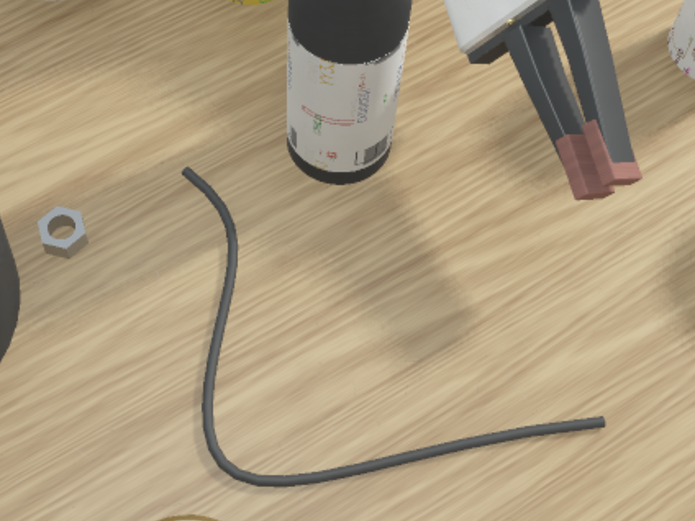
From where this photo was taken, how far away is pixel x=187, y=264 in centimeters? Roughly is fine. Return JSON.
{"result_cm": 75}
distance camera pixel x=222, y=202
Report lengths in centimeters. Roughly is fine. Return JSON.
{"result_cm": 76}
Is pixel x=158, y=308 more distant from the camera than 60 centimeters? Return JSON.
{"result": true}
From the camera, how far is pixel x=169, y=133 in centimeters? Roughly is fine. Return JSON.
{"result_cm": 79}
